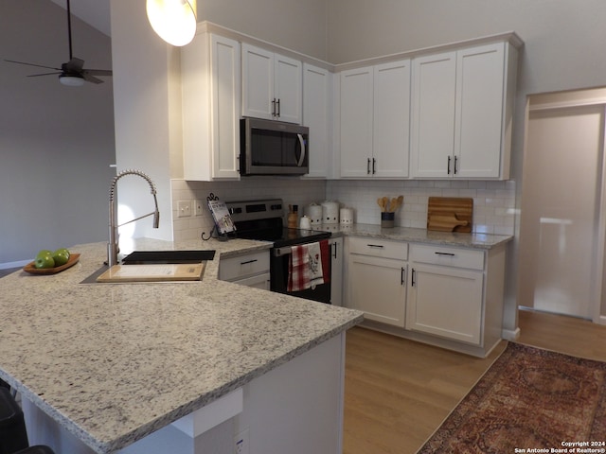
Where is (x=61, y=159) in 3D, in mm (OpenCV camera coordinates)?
(-3841, -1075, 6949)

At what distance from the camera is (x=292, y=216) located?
156 inches

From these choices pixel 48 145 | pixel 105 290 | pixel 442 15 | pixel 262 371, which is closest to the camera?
pixel 262 371

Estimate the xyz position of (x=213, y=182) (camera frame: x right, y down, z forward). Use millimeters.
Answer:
(-694, -349, 3396)

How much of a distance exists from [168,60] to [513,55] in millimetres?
2568

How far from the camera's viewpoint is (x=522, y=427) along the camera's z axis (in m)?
2.32

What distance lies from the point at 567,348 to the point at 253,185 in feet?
9.36

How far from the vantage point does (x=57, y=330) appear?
1.27 meters

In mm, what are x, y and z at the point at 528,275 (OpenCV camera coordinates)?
(2268, 490, 4395)

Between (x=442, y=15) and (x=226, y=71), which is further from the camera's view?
(x=442, y=15)

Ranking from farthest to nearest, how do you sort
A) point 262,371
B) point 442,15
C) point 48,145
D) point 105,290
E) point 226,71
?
point 48,145, point 442,15, point 226,71, point 105,290, point 262,371

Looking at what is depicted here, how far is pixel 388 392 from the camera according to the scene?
2734 mm

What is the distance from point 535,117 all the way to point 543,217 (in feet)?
3.13

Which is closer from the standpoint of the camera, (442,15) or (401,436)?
(401,436)

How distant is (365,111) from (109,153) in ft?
17.2

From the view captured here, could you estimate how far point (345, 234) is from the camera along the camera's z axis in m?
3.80

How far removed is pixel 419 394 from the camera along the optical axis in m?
2.71

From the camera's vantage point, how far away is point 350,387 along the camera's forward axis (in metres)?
2.79

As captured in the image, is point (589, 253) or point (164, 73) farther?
point (589, 253)

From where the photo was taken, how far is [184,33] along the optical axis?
183 centimetres

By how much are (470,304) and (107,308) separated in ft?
8.49

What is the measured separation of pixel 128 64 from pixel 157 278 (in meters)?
2.21

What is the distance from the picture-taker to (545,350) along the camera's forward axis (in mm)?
3383
